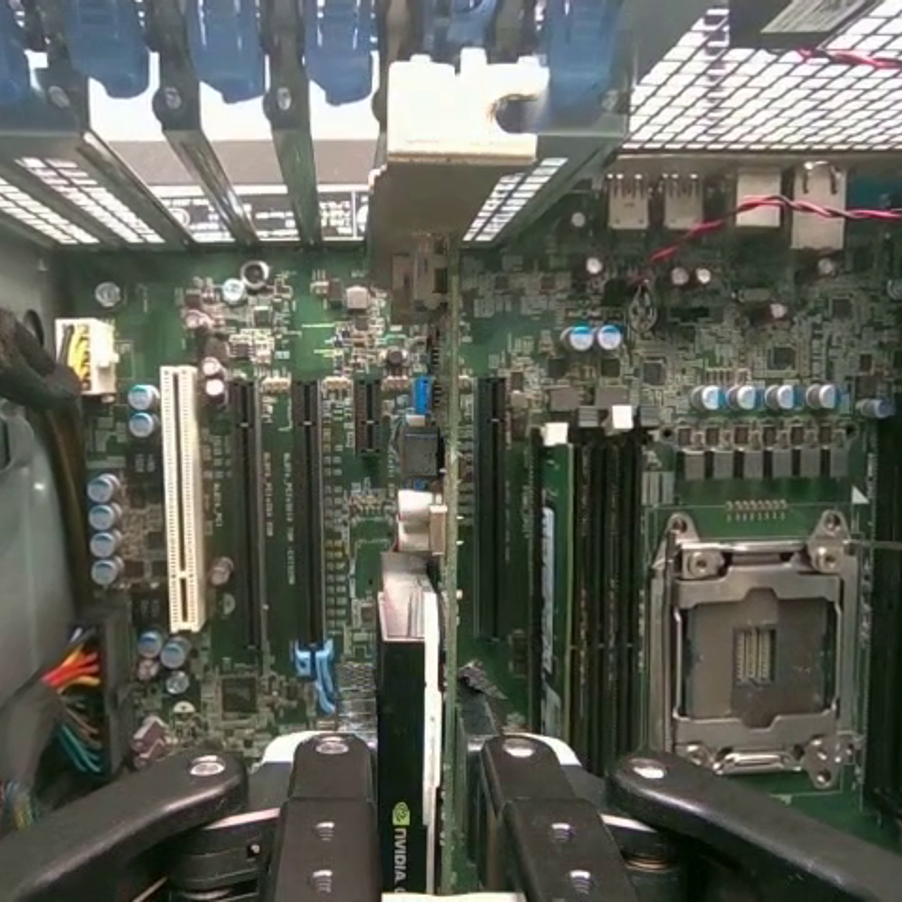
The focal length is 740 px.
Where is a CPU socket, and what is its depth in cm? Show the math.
Location: (752, 624)
Edges: (750, 771), (756, 542)
Apparent size = √((756 − 750)² + (771 − 542)²) = 229 px
Physical size ≈ 8.3 cm
Distance = focal length × physical size ÷ apparent size = 740 × 8.3 ÷ 229 = 26.8 cm
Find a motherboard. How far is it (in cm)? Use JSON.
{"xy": [653, 442], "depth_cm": 25.4}
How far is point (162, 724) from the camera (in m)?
0.25
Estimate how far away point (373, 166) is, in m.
0.17
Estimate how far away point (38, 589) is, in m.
0.23
